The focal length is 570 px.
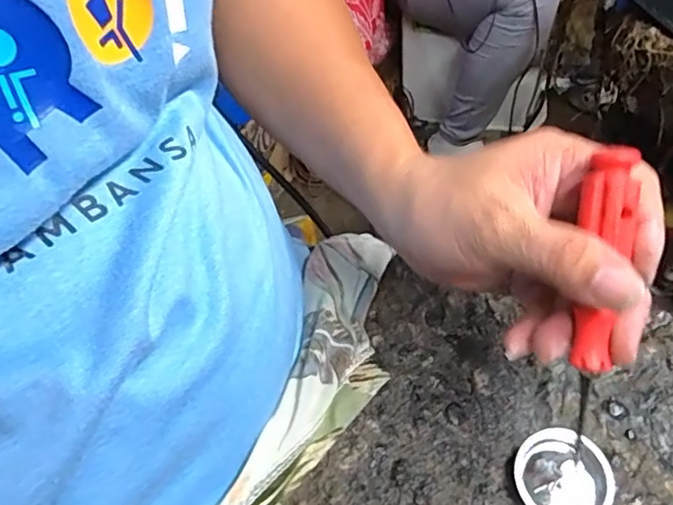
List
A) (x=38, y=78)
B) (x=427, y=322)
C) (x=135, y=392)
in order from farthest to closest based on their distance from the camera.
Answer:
1. (x=427, y=322)
2. (x=135, y=392)
3. (x=38, y=78)

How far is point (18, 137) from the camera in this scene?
0.597 feet

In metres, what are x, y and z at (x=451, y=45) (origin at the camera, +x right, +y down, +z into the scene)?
(0.241, -0.424, 1.139)

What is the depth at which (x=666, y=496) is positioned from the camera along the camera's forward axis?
10.11 inches

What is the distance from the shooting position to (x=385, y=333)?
321mm

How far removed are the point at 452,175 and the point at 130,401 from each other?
0.509 feet

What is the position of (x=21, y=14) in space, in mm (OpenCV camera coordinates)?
(-85, -66, 175)

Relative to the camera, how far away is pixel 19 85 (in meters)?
0.181

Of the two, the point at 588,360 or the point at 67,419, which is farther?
the point at 588,360

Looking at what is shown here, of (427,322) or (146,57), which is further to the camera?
(427,322)

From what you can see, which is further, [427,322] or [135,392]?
[427,322]

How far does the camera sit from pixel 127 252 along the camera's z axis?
8.38 inches

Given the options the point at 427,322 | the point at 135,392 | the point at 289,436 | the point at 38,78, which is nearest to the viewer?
the point at 38,78

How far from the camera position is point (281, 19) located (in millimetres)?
338

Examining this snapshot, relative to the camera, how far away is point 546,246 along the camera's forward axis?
0.209 meters

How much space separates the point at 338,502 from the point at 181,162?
0.543 feet

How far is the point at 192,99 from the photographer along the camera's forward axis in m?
0.257

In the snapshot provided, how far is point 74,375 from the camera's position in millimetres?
189

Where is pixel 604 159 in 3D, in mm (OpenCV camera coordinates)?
(109, -38, 216)

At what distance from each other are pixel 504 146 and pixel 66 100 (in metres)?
0.164

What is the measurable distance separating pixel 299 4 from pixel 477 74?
764 millimetres

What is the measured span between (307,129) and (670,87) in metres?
0.316

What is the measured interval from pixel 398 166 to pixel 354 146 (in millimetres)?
31
